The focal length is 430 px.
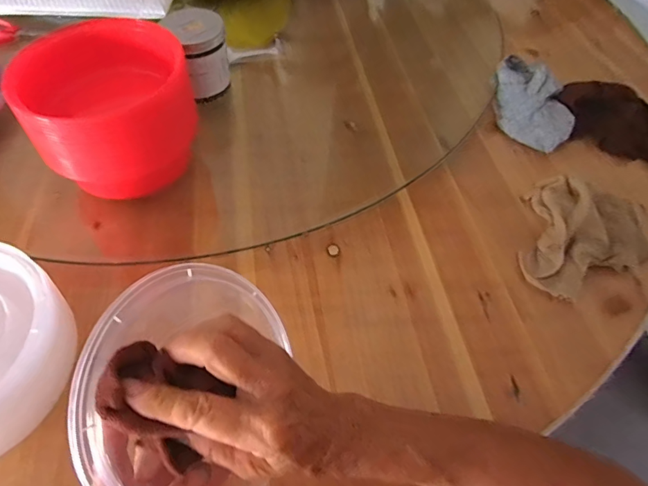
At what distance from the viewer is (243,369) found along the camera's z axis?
0.800 ft

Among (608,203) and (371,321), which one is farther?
(608,203)

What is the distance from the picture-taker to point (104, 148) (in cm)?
39.9

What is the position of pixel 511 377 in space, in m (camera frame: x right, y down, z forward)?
(0.164, 0.118, 0.413)

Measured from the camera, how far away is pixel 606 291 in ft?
1.52

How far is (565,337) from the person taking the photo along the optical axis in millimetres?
439

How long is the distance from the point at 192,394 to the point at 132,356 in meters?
0.04

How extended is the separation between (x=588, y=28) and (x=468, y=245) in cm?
52.5

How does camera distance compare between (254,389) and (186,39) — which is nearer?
(254,389)

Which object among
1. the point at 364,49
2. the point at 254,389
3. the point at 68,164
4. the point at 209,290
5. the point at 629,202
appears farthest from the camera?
the point at 364,49

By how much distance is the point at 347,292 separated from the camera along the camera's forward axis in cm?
45.2

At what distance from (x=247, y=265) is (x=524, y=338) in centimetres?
27.8

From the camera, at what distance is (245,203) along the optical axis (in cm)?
50.6

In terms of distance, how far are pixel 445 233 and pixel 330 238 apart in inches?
5.19

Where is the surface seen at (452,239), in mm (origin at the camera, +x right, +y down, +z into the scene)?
(140, -5, 501)

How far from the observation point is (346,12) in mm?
769

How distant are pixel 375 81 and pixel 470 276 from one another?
0.34 metres

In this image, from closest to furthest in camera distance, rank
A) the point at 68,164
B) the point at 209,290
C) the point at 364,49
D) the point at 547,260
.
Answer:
1. the point at 209,290
2. the point at 68,164
3. the point at 547,260
4. the point at 364,49

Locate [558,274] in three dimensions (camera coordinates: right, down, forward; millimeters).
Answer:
(234, 30, 467)

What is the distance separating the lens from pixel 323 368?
405 mm

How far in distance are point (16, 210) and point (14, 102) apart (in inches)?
6.57

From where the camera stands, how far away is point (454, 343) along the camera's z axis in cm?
42.9

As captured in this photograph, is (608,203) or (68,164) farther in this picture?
(608,203)
